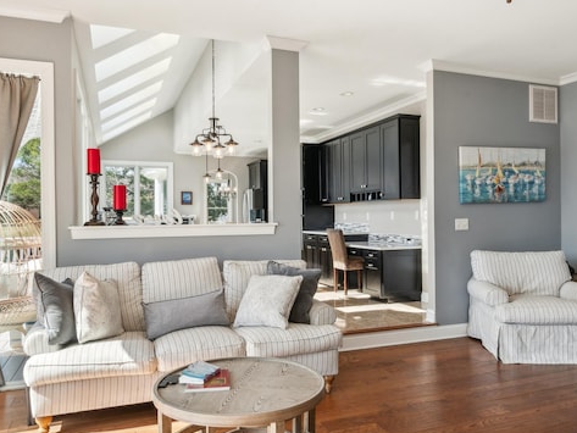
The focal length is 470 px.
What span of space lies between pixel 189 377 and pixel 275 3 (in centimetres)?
254

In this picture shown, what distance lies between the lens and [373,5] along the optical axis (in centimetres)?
334

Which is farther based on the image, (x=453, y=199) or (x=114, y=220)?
(x=453, y=199)

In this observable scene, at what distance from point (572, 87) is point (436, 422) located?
410 cm

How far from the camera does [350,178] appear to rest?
7.34m

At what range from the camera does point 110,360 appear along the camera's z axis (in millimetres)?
2725

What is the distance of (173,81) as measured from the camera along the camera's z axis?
25.2ft

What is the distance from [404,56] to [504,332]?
2626 millimetres

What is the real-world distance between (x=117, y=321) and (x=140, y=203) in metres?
7.29

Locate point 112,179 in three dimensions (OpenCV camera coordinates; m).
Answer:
(-3.57, -0.75, 9.70)

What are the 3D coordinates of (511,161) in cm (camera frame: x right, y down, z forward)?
(234, -58, 489)

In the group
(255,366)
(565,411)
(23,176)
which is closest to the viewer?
(255,366)

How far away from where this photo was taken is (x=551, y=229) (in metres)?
5.13

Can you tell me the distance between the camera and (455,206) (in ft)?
15.4

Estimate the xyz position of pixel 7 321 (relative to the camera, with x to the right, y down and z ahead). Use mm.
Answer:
(-2084, 779, 3576)

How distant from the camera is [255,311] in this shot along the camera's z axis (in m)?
3.24

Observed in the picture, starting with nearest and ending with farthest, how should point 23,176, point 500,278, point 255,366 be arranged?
point 255,366
point 23,176
point 500,278

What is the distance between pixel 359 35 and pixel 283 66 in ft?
2.24

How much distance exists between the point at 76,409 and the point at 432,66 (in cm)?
411

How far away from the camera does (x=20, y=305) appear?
3.61 m

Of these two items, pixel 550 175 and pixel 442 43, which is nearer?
pixel 442 43

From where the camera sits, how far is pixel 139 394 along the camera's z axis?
2849 mm

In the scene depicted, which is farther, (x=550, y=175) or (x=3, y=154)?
(x=550, y=175)
